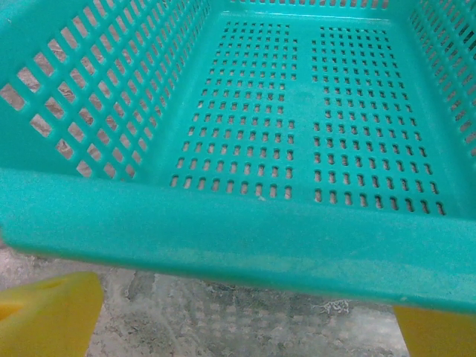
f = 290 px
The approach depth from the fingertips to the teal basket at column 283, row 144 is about 12.5 centimeters.
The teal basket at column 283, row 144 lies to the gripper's right.
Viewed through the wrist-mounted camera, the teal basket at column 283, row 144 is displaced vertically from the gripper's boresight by 0.6 centimeters up.
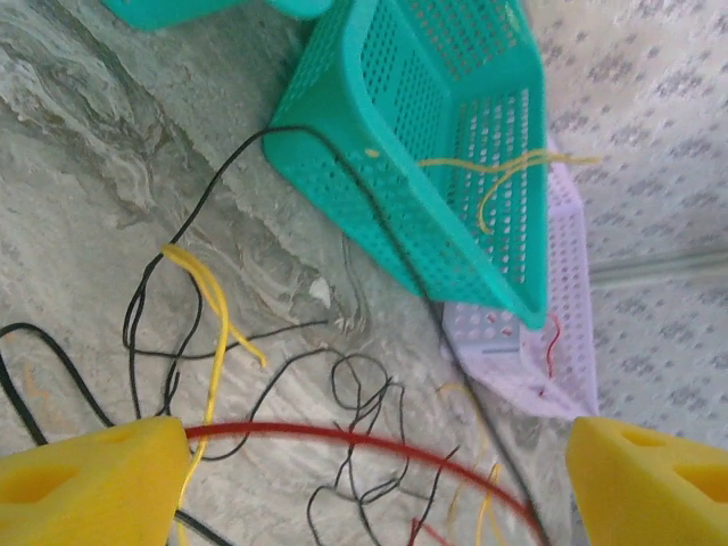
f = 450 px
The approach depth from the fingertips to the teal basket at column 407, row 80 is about 42.6 centimeters.
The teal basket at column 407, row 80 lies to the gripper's right.
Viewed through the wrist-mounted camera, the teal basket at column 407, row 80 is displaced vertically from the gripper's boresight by 5.4 centimeters up.
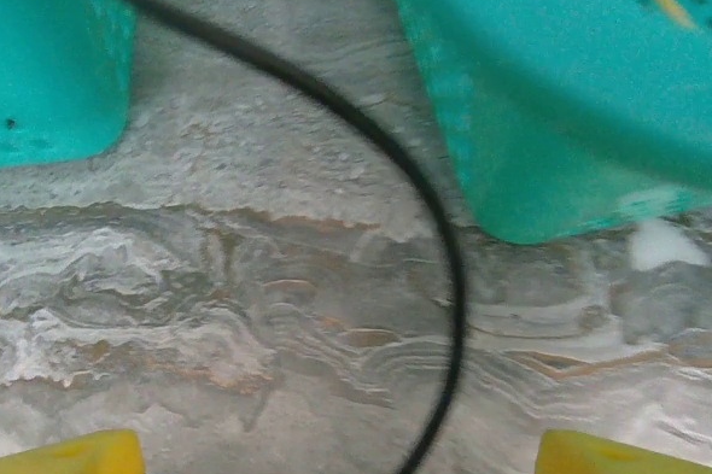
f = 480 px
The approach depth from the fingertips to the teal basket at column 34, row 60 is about 4.8 centimeters.
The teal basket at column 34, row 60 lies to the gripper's left.
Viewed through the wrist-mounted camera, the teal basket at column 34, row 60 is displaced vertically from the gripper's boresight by 7.1 centimeters up.
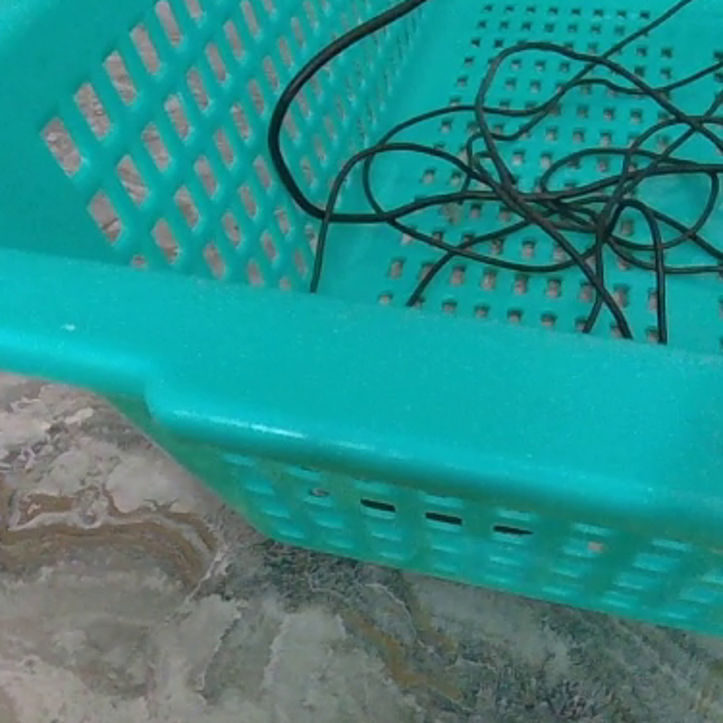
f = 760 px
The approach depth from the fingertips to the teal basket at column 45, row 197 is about 4.7 centimeters.
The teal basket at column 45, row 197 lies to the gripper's left.
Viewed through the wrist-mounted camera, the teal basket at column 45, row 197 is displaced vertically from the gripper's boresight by 5.3 centimeters up.
